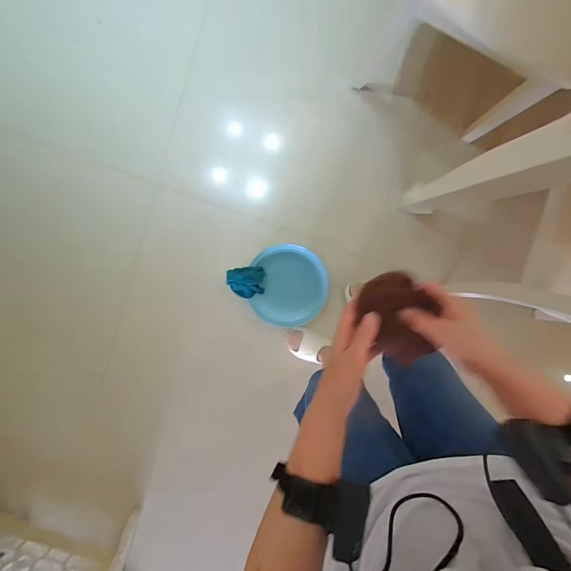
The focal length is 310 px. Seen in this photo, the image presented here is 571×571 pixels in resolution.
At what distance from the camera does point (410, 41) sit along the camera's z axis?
103.1 cm

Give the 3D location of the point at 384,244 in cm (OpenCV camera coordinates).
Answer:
(33.6, -13.9, 104.7)

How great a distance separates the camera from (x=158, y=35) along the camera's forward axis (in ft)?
4.299

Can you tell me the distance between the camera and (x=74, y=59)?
1256 mm

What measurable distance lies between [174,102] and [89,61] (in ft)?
1.130

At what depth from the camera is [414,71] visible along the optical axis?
1.060 m

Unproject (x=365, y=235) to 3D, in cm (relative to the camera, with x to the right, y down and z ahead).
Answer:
(27.1, -16.9, 103.8)

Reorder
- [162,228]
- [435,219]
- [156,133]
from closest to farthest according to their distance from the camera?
[435,219] → [162,228] → [156,133]

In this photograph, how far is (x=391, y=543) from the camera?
0.356m

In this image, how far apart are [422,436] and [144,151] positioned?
1.596 meters

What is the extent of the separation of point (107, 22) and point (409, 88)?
121.2 centimetres

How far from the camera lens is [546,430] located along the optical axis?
288mm

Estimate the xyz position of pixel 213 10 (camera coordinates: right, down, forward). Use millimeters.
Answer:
(-306, -1169, 1307)

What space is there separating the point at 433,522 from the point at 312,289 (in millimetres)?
726

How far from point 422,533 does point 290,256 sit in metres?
0.810

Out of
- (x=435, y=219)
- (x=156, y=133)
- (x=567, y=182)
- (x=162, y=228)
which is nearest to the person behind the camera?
(x=567, y=182)

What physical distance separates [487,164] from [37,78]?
5.429 feet

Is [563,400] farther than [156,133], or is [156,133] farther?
[156,133]

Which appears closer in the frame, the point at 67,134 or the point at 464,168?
the point at 464,168

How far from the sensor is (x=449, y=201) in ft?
3.202

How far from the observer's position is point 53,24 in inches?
47.32

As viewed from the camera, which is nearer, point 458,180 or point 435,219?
point 458,180

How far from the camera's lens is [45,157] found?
51.31 inches
